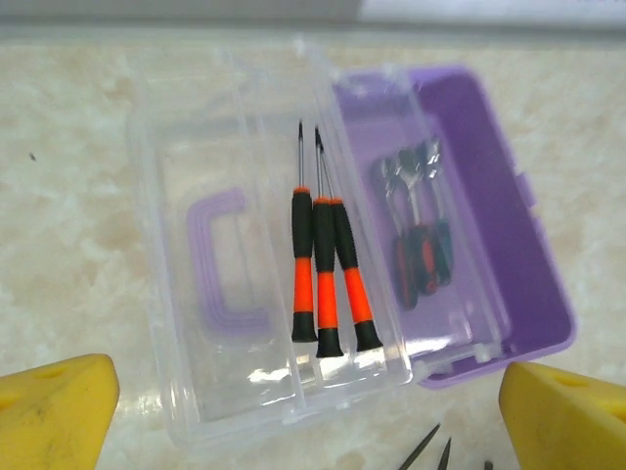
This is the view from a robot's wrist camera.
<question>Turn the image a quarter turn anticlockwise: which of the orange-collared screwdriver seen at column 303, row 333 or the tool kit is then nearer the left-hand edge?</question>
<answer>the tool kit</answer>
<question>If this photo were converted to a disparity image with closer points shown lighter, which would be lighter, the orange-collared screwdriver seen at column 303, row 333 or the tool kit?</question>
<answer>the orange-collared screwdriver</answer>
